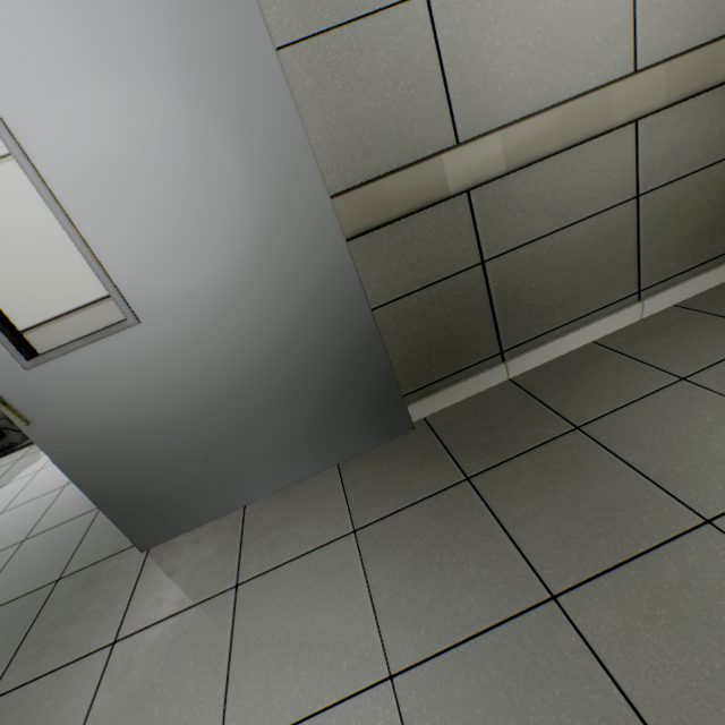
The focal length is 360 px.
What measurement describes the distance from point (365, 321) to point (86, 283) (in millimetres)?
1070

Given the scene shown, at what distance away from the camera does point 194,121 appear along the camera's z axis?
1175 millimetres

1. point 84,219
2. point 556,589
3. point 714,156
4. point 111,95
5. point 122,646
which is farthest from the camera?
point 714,156

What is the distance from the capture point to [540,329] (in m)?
1.88

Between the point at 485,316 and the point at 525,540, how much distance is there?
1.01 m

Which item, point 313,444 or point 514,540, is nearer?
point 514,540

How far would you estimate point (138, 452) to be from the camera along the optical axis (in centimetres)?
156

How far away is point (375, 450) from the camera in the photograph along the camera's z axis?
1.81 m

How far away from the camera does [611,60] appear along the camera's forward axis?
4.80ft

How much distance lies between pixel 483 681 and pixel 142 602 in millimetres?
1369

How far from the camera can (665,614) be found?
90cm

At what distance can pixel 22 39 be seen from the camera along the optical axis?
1.02m

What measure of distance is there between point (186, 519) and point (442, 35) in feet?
7.49

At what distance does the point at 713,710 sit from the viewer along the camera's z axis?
75 centimetres

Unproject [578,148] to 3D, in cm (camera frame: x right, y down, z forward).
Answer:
(93, -92, 157)

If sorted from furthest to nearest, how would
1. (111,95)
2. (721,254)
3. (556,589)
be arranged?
1. (721,254)
2. (111,95)
3. (556,589)

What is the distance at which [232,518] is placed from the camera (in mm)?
1749

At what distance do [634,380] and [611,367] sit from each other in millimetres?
135

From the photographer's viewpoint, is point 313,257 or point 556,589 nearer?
point 556,589

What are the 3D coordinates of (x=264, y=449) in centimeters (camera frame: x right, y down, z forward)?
(-46, 40, 169)

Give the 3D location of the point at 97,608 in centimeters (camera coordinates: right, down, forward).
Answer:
(-114, 106, 156)

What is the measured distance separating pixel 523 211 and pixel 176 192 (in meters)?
1.41

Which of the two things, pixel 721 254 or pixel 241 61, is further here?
pixel 721 254
